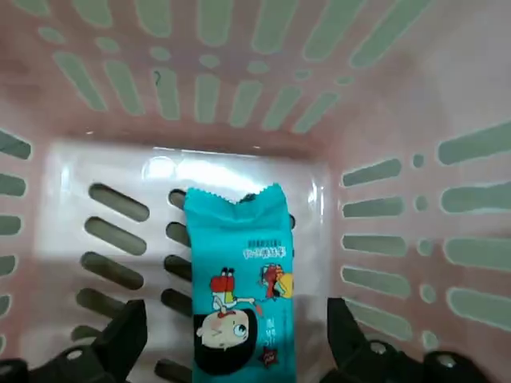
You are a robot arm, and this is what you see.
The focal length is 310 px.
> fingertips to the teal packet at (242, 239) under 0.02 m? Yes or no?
no
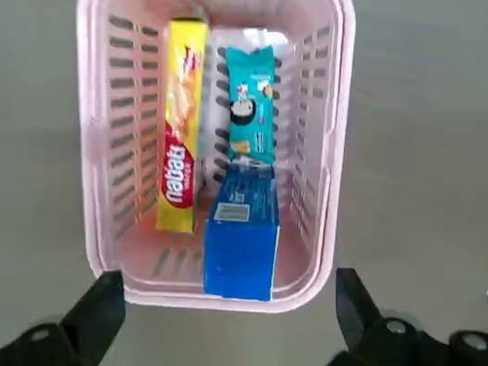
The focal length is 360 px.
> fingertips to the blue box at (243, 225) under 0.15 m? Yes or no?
yes
